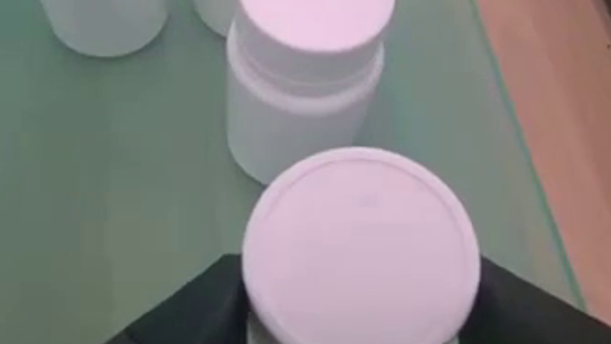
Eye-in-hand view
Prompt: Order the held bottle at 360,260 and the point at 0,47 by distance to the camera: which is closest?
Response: The held bottle at 360,260.

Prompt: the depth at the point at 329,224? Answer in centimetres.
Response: It's about 9.6 centimetres away.

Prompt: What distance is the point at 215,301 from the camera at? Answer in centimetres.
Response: Depth: 8.6 centimetres.

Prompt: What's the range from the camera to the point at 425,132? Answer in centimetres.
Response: The point at 425,132 sits about 19.0 centimetres away.

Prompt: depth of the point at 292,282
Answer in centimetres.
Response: Around 9.1 centimetres.

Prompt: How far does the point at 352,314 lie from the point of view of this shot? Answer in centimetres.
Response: That's 8.9 centimetres.

